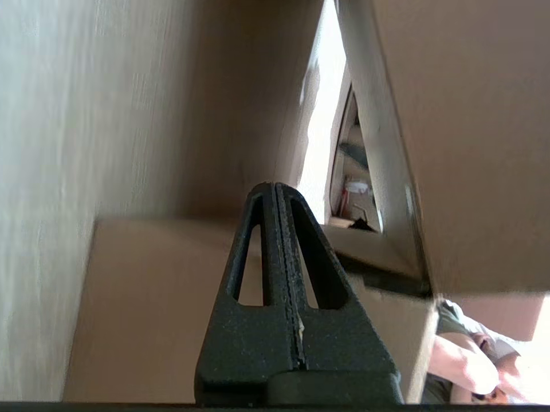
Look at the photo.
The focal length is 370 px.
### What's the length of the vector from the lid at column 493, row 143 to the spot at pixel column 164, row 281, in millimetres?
147

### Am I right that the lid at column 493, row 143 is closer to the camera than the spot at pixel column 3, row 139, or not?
no

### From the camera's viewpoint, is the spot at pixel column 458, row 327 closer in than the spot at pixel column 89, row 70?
no

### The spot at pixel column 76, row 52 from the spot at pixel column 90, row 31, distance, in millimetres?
12

